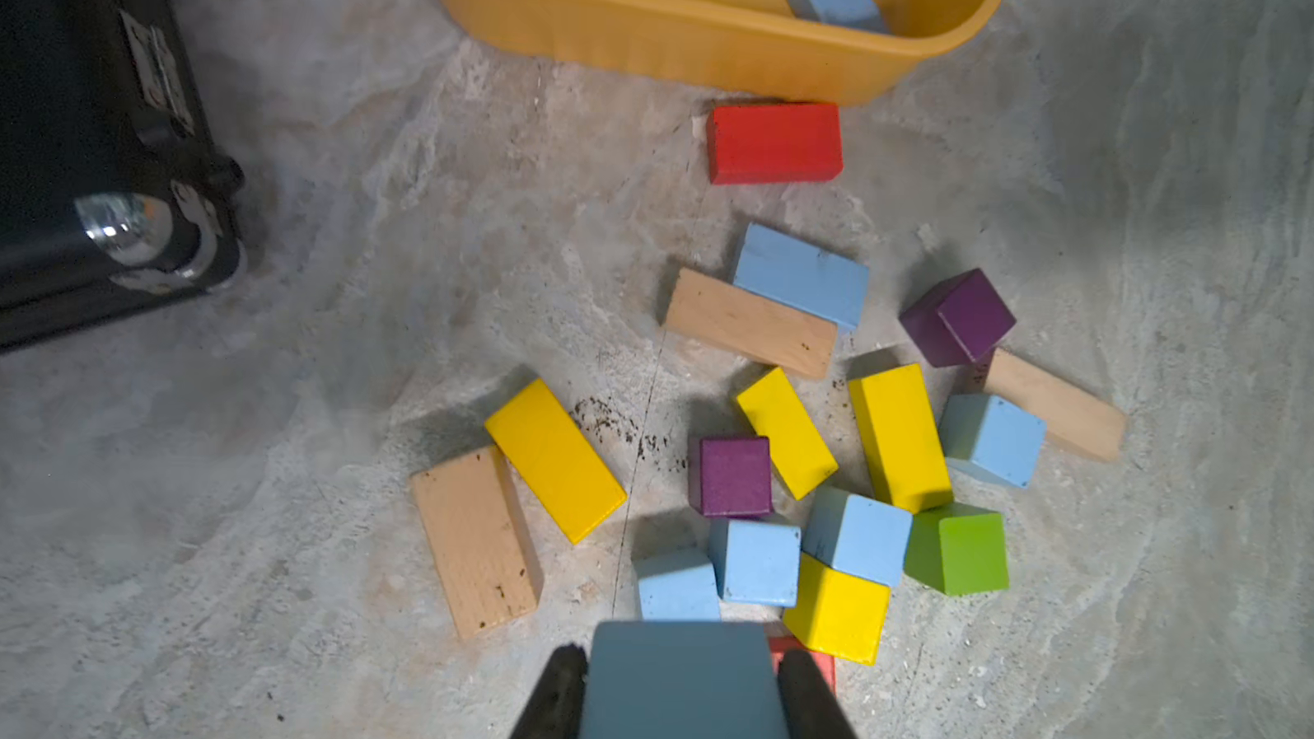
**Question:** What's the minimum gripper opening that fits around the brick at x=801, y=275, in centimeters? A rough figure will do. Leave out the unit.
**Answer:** 3

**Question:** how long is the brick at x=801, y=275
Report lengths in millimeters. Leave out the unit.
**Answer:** 60

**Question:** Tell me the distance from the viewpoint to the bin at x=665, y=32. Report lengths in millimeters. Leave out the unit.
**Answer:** 212

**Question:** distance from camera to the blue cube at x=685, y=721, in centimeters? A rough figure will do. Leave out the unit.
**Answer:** 8

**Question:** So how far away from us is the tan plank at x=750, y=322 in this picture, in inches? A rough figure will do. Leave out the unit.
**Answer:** 10

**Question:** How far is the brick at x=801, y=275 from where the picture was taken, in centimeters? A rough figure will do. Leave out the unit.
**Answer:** 25

